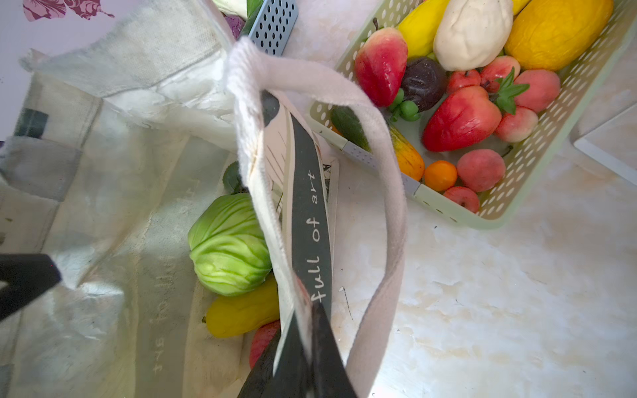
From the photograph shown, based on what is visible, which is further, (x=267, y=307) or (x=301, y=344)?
(x=267, y=307)

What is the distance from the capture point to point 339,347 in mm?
260

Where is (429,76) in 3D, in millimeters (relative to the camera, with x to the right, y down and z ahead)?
(133, -117, 247)

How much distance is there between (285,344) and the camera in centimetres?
7.2

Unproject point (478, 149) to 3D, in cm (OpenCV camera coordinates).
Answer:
(17.6, -3.8, 23.2)

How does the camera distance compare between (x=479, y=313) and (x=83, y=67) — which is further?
(x=479, y=313)

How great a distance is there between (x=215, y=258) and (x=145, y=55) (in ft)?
0.506

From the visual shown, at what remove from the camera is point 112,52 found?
117 millimetres

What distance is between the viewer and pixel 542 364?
8.02 inches

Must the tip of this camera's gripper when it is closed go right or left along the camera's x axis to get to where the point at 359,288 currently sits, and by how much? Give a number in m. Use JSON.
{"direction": "right", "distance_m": 0.062}

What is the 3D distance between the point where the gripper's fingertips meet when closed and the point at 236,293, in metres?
0.152

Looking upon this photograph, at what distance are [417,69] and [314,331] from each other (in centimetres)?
27.0

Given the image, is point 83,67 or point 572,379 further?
point 572,379

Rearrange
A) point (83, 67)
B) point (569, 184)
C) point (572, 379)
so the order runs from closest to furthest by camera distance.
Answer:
1. point (83, 67)
2. point (572, 379)
3. point (569, 184)

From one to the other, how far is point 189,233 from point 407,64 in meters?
0.296

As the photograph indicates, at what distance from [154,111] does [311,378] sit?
0.187 metres

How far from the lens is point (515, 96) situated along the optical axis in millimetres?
221

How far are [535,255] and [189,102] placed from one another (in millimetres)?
340

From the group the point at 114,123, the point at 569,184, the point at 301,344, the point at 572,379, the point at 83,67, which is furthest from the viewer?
the point at 569,184

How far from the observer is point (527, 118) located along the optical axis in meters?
0.225

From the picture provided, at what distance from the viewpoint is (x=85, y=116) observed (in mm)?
151

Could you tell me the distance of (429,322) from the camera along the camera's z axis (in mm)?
238

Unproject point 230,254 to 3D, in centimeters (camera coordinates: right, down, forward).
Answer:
(-7.3, 5.7, 20.6)

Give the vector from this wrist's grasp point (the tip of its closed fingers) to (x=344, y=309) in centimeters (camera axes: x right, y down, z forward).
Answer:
(4.4, 8.5, 17.4)

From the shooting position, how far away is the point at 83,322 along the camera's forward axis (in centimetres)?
17.1

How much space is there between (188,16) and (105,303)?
21.7 centimetres

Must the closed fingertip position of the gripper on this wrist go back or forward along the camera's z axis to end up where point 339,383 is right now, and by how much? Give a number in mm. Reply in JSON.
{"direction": "back", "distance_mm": 37}
